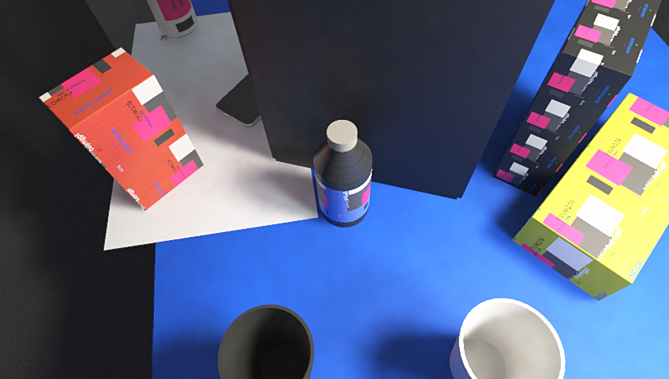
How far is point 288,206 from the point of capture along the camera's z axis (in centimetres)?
53.9

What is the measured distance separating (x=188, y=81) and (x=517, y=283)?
558 mm

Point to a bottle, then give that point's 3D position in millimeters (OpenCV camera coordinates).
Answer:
(343,175), at (9, -14, 424)

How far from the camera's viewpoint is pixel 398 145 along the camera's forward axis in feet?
1.55

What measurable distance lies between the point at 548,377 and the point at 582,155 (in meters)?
0.27

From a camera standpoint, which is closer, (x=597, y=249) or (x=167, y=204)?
(x=597, y=249)

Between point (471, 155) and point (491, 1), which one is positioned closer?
point (491, 1)

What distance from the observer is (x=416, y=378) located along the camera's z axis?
43.1cm

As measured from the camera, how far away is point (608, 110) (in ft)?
1.97

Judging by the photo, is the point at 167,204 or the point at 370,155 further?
the point at 167,204

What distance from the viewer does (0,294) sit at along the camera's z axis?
0.65 m

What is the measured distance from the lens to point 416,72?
37.3 centimetres

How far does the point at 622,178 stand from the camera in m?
0.47

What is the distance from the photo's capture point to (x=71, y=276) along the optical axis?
83.7 centimetres

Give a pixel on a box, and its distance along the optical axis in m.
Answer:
(607,203), 0.453 m

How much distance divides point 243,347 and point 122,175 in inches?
9.73

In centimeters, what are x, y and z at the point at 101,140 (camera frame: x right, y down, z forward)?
(-24.3, -5.1, 43.0)

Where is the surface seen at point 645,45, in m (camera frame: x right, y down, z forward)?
(0.502, -0.232, 0.665)

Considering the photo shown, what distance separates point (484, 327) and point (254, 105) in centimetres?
43.1
